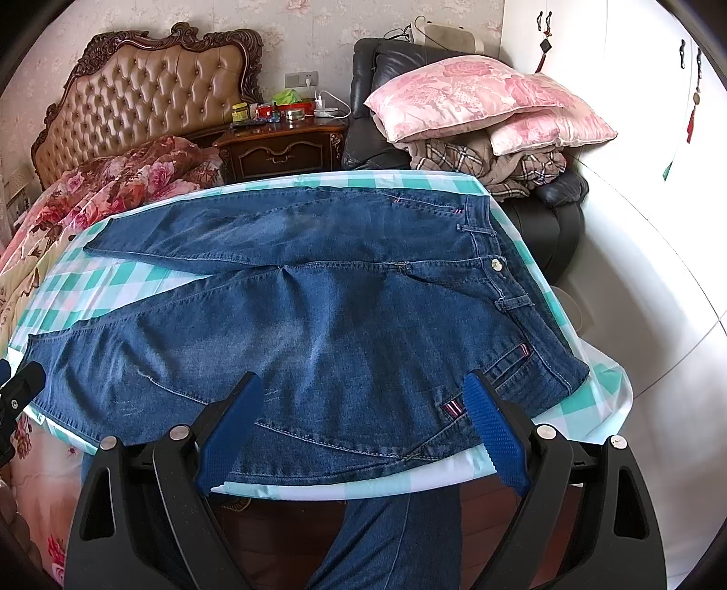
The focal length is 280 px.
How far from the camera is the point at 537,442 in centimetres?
6.3

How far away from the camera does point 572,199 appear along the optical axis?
75.1cm

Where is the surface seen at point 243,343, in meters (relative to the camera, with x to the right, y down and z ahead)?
(-0.132, 0.045, 0.278)

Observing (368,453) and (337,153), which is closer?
(368,453)

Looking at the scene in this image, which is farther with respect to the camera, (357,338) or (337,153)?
(337,153)

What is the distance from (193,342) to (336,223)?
26.1 cm

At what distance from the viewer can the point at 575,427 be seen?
0.688 feet

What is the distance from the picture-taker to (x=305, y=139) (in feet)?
3.28

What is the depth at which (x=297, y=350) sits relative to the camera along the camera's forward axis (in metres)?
0.27

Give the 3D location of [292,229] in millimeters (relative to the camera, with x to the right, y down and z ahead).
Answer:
(-106, -105, 387)

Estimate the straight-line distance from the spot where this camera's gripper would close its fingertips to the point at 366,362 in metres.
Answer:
0.13

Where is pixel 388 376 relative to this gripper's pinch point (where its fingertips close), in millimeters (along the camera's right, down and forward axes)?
(19, 31, 118)

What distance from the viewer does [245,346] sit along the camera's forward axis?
0.28 metres

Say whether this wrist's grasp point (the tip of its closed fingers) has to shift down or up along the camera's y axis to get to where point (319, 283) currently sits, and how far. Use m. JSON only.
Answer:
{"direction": "up", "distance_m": 0.057}

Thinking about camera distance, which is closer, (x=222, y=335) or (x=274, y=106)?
(x=222, y=335)

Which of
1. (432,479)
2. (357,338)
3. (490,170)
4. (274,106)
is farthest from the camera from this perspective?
(274,106)

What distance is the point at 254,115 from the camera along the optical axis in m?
1.07

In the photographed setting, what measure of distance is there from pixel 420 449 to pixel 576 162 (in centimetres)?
116.2

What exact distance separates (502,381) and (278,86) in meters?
1.61

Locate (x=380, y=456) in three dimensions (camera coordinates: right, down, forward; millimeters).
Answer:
(12, 125, 201)

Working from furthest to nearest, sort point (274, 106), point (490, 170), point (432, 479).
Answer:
1. point (274, 106)
2. point (490, 170)
3. point (432, 479)

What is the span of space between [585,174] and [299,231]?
105.6 cm

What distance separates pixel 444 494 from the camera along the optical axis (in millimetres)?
242

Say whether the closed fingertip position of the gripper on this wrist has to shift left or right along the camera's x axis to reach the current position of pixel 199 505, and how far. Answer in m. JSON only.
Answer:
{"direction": "left", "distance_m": 0.039}

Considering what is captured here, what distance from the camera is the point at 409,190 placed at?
1.586ft

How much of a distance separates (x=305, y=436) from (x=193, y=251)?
1.130 feet

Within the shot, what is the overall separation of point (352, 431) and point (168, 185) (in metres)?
1.21
